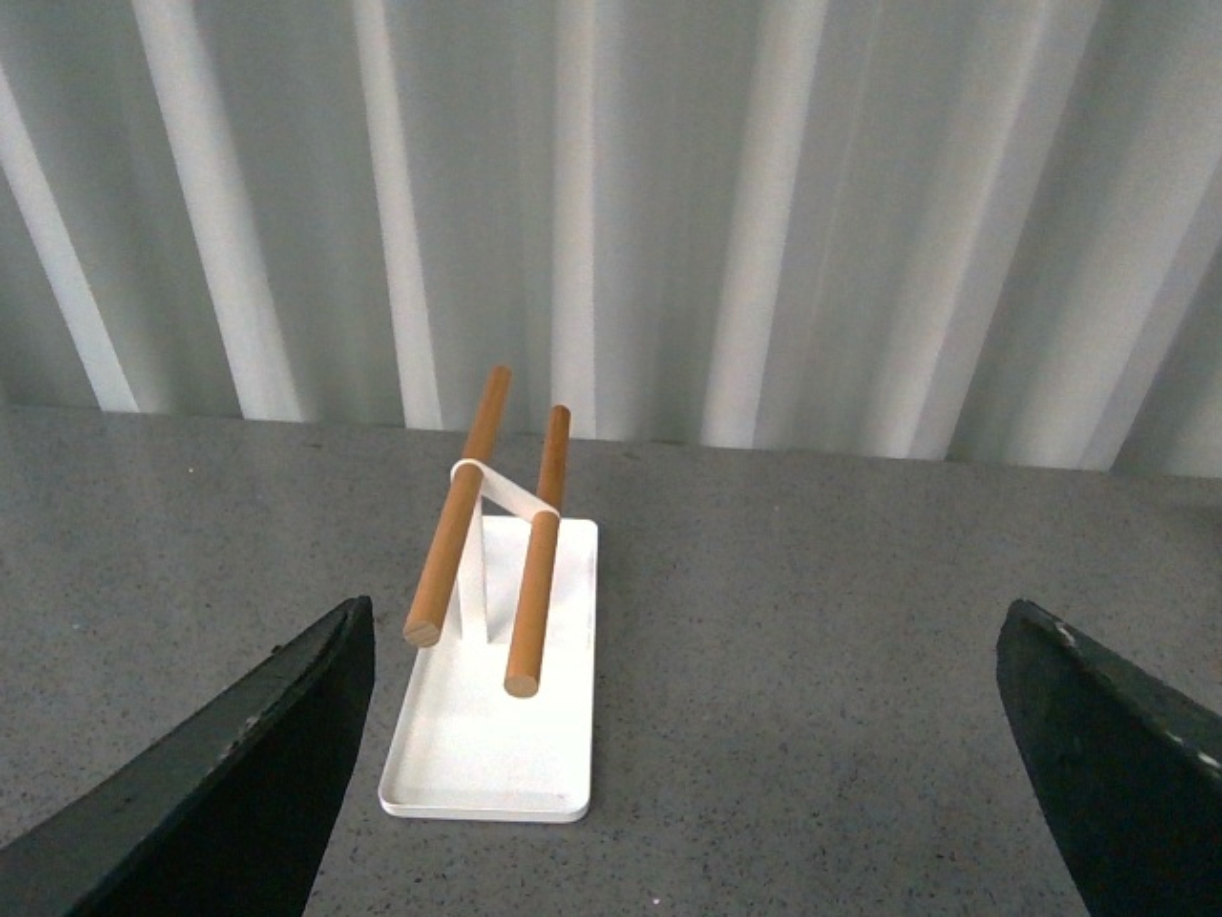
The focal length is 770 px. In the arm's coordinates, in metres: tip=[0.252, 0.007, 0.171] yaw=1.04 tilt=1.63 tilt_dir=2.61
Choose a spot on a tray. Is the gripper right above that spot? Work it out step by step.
Tray: at (487, 767)
Spot straight below the gripper: below the picture
Error right in the picture ~ -0.065 m
Error up in the picture ~ 0.211 m
Picture right, in the arm's axes = (cos(yaw), sin(yaw)) = (cos(1.04), sin(1.04)) = (0.506, 0.862)
Picture up, in the arm's axes = (-sin(yaw), cos(yaw)) = (-0.862, 0.506)
Move = error right * picture right + error up * picture up = -0.065 * (0.506, 0.862) + 0.211 * (-0.862, 0.506) = (-0.215, 0.051) m
Goal = tip + move = (0.252, 0.007) + (-0.215, 0.051) = (0.037, 0.058) m
Distance to move = sqrt((-0.215)**2 + 0.051**2) = 0.221 m
Lined up (within 0.02 m)? 0.221 >= 0.02, so no
